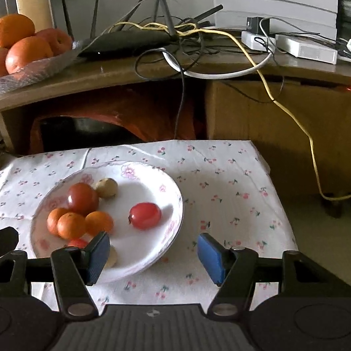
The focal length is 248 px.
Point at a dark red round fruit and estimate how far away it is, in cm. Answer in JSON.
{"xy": [83, 198], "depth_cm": 28.6}
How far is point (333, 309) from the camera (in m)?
0.046
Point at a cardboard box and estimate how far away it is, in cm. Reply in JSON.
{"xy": [302, 110], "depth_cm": 36.3}
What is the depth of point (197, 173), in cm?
35.0
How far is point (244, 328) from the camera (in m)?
0.048
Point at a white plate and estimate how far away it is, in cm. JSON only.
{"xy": [153, 183], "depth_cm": 31.5}
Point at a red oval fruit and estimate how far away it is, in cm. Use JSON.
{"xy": [145, 215], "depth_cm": 26.5}
